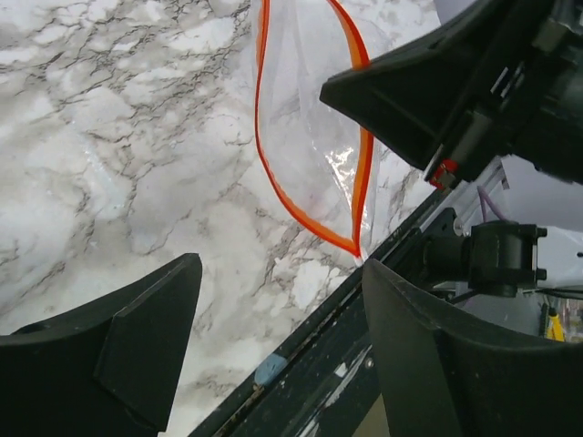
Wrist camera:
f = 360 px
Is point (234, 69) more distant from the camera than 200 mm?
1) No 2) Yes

2

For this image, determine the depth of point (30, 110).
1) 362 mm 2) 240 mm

2

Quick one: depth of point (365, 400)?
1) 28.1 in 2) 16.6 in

2

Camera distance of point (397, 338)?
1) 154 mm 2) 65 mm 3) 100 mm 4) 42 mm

3

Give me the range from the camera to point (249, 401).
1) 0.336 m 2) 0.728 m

1

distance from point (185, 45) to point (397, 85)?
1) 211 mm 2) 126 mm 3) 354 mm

1

